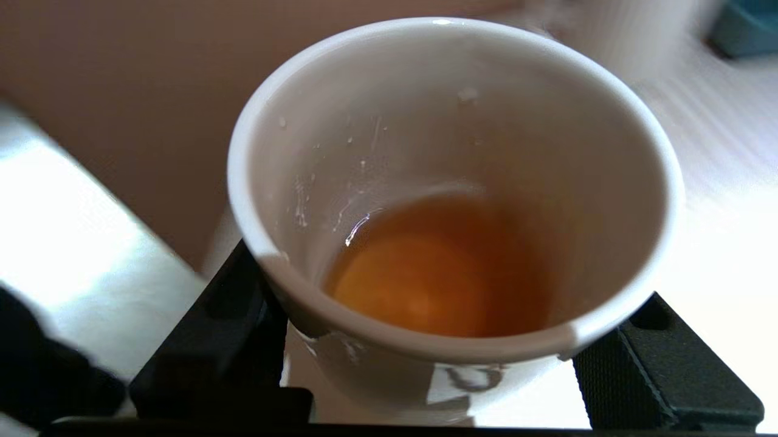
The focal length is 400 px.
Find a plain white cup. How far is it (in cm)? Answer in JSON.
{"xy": [422, 107], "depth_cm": 11.8}
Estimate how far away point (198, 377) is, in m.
0.067
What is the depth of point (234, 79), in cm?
38.8
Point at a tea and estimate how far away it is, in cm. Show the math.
Location: (460, 255)
Opposite edges: (335, 262), (543, 267)
Apparent size = √((543 − 335)² + (267 − 262)²) = 208 px
Physical size ≈ 7.0 cm
Distance from the camera = focal length × physical size ÷ apparent size = 400 × 7.0 ÷ 208 = 13.5 cm
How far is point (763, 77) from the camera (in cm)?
34.9
